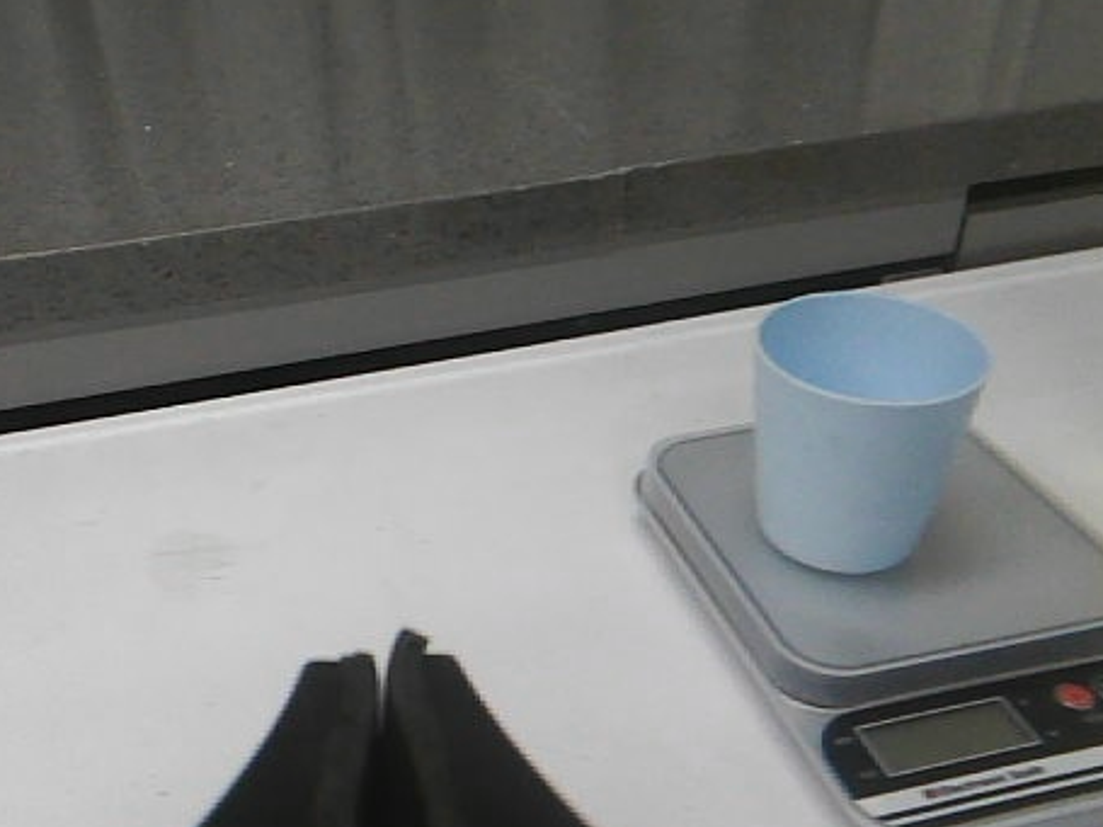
Q: Splitting the photo down the middle, which half would be wrong to throw away if the cup is needed, left or right?
A) right
B) left
A: A
Q: If the scale at x=961, y=689 were slid sideways to the nearer side edge of the photo, which edge would it reach, left or right?
A) right
B) left
A: A
